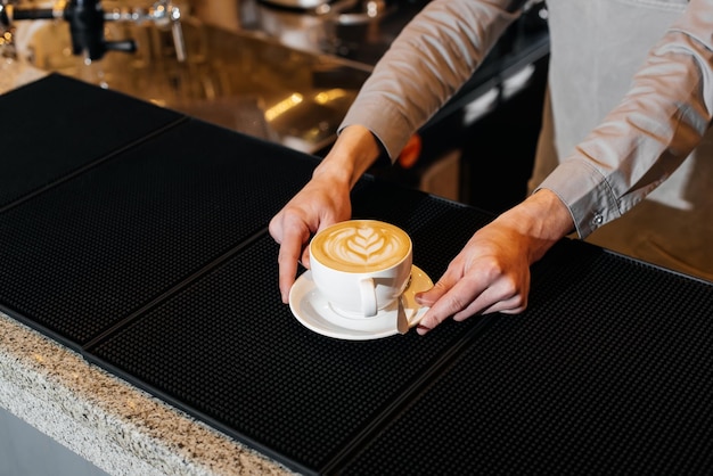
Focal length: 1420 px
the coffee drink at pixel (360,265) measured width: 0.10 m
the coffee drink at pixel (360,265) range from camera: 1.44 m
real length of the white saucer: 0.14 m
